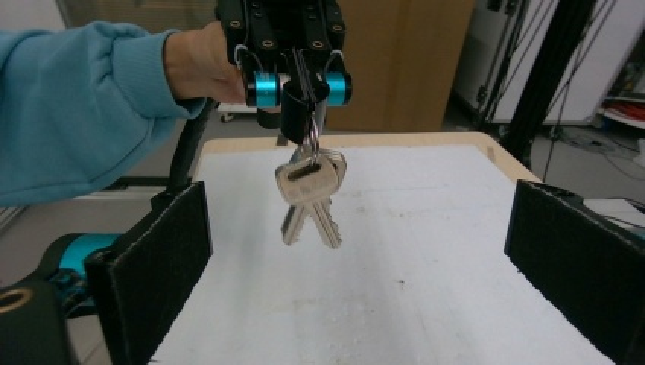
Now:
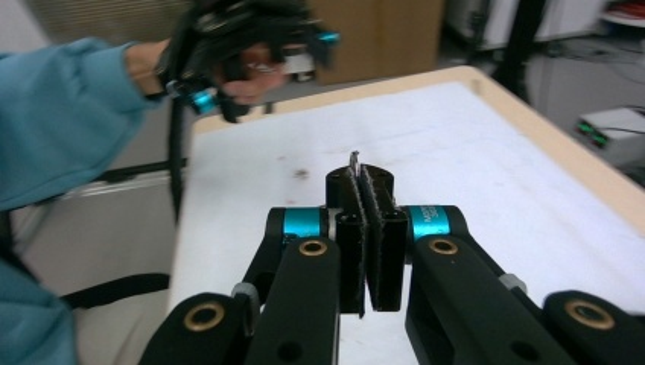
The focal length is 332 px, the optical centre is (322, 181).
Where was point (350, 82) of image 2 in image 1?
[357, 132]
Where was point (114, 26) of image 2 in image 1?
hidden
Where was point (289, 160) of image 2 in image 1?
hidden
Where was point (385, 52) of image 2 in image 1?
[395, 109]
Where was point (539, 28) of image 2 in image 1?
[546, 110]
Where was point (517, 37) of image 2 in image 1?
[526, 115]
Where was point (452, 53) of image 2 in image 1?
[458, 122]
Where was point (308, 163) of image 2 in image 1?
hidden
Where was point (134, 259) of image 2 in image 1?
hidden
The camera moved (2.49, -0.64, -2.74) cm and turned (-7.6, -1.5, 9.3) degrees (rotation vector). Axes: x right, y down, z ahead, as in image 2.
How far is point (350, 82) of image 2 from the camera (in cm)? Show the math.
Same point in image 1: (357, 132)
Lens distortion: small
Corrected for the turn = (357, 132) rotated by (7.6, 1.5, -9.3) degrees = (355, 80)
Parallax in x = 355 - 350 = 5 px, too small to triangulate
Estimated depth ~ 206.3 cm
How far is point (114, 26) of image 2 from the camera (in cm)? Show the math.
Same point in image 1: hidden, so can't triangulate
Estimated depth ~ 188.8 cm
